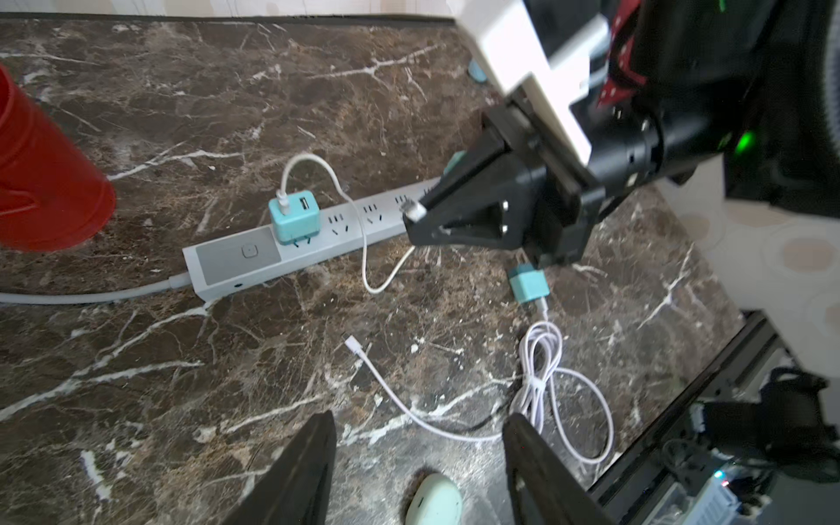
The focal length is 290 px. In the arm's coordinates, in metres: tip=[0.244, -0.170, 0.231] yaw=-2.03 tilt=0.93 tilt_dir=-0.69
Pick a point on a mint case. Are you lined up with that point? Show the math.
Mint case: at (434, 500)
Spot straight below the gripper: (349, 412)
Offset right in the picture ≈ 0.079 m
Offset up in the picture ≈ -0.067 m
Picture right, in the arm's axes = (cos(yaw), sin(yaw)) = (cos(-2.03), sin(-2.03)) = (-0.443, -0.896)
Picture up, in the arm's axes = (-sin(yaw), cos(yaw)) = (0.896, -0.443)
Move = offset right × picture right + offset up × picture up = 0.079 × (-0.443, -0.896) + (-0.067) × (0.896, -0.443) = (-0.095, -0.041) m
New position = tip + move = (0.244, -0.170) + (-0.095, -0.041) = (0.149, -0.211) m
Length of the move = √((-0.095)² + (-0.041)²) = 0.103 m
Lined up (within 0.02 m)? 0.103 ≥ 0.02, so no
